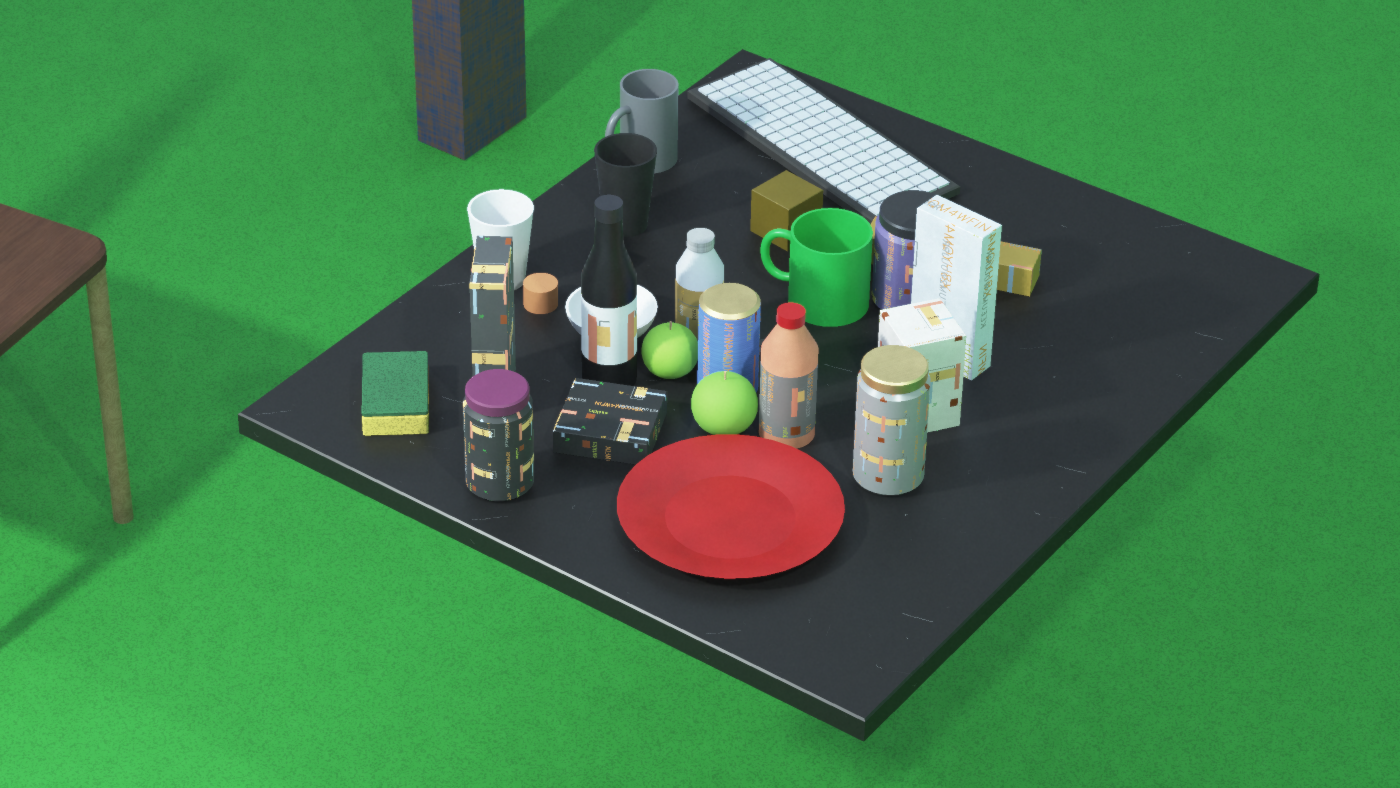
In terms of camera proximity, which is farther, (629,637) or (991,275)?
(629,637)

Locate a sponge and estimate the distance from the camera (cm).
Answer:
[395,393], 364.6 cm

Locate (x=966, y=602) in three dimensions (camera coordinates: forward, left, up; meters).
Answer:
(3.435, -0.269, -0.210)

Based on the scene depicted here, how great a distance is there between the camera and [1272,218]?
5390 mm

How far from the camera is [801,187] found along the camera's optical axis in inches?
154.48

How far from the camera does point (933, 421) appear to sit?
364.9 centimetres

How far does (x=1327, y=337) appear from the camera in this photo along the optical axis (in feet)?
16.856

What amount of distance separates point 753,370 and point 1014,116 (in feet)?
6.707

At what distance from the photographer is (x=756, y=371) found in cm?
368.1

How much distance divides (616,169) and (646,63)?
6.178 feet

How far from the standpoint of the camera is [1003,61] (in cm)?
575.4

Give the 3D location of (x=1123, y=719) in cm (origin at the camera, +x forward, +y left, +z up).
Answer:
(445.8, -55.4, -42.6)

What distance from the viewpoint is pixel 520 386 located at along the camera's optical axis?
350.2 centimetres

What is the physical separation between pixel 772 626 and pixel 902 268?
546 mm

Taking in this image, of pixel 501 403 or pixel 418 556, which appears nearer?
pixel 501 403

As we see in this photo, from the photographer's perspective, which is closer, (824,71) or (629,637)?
(629,637)

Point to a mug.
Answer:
(650, 112)

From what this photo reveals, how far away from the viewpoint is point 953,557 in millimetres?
3491

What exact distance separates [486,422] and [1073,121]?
2329 millimetres
